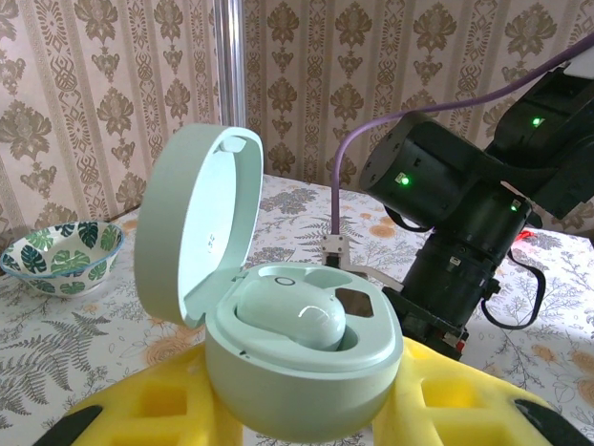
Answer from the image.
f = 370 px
Ranking the mint charging case near 307,362 and pixel 368,233 by depth, the farther comes out as pixel 368,233.
Behind pixel 185,142, at a greater camera distance, sits pixel 482,357, by 277 millimetres.
The z-distance from the camera to pixel 390,213 is 297 millimetres.
Measured in 3D, the distance from the mint charging case near 307,362 to pixel 123,267 is 477 millimetres.
The camera sees pixel 123,267 at a depth of 484 millimetres.
The z-distance from the camera to pixel 180,58 is 679 millimetres.
From the viewpoint of this photo, pixel 259,280 is 89 millimetres away.
In the real scene, pixel 368,233 and pixel 482,357 are separated by 260 millimetres, point to point.
